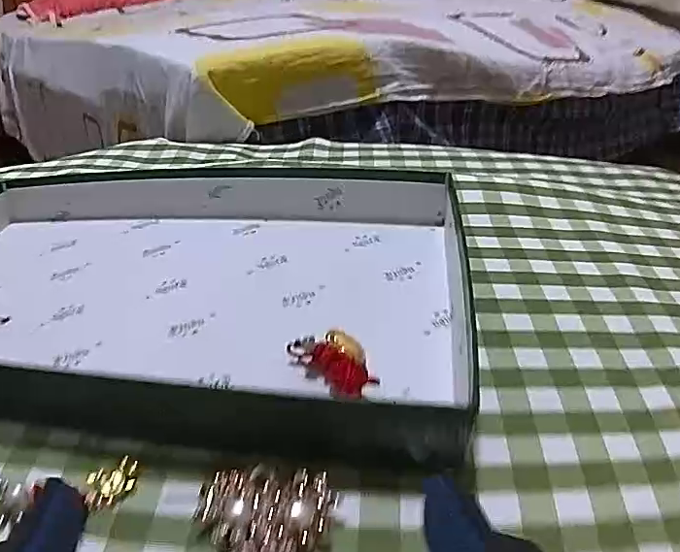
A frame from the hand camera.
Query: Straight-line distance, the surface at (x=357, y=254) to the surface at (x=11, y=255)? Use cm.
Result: Around 23.4 centimetres
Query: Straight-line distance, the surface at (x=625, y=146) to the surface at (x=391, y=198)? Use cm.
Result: Around 97.4 centimetres
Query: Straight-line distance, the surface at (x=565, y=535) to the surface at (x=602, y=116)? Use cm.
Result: Around 101.8 centimetres
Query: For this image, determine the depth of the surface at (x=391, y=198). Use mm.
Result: Around 377 millimetres
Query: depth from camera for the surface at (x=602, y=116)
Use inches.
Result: Around 40.3 inches
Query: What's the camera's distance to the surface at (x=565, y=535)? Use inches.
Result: Around 7.2 inches
